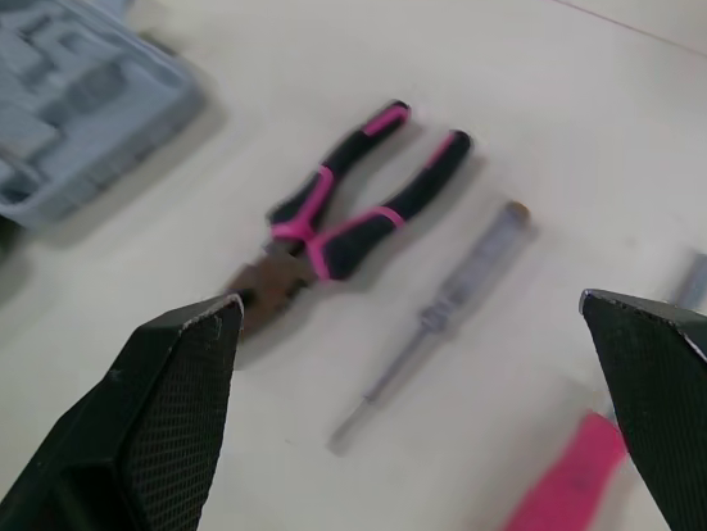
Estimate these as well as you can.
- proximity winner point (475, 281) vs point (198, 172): point (475, 281)
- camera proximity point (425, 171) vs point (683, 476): point (683, 476)
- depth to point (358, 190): 23.9cm
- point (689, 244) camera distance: 20.5cm
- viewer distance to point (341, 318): 20.9cm
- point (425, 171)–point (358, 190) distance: 3.3cm
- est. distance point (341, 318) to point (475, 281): 5.7cm
